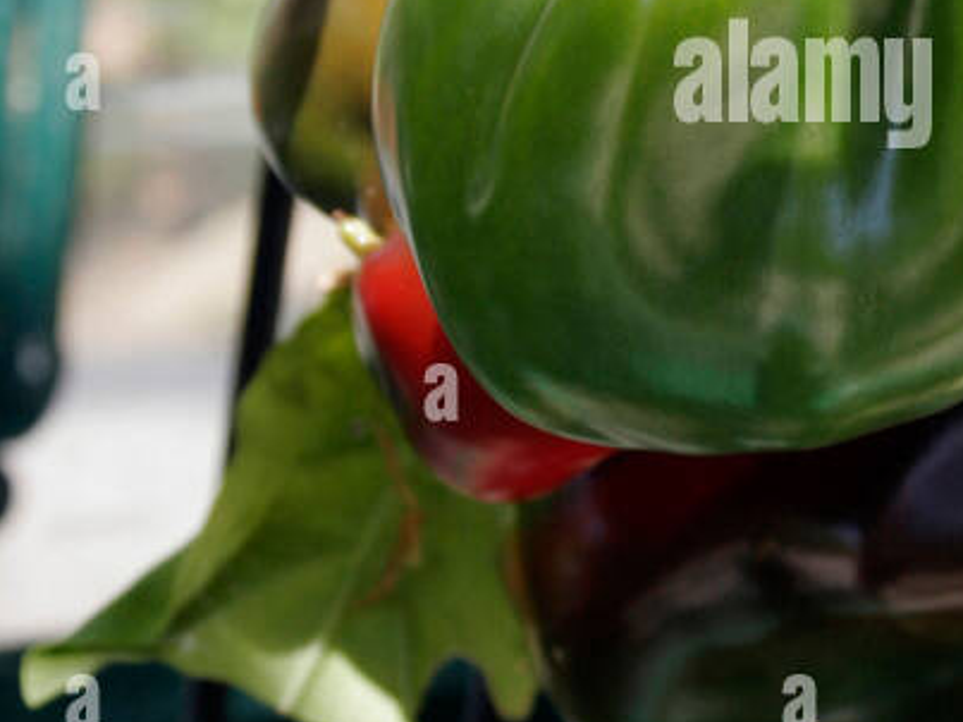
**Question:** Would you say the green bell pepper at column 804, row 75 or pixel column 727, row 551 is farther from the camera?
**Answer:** Pixel column 727, row 551

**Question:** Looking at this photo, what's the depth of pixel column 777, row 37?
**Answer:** 0.451 m

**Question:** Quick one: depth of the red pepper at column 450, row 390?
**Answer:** 0.516 m

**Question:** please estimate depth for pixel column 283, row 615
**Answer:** 0.580 m

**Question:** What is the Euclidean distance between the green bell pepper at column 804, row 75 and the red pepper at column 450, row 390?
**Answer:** 0.084 m

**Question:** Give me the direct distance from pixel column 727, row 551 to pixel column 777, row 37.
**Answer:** 0.120 m

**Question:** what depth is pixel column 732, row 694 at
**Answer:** 0.563 m

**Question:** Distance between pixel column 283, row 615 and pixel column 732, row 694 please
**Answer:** 0.061 m

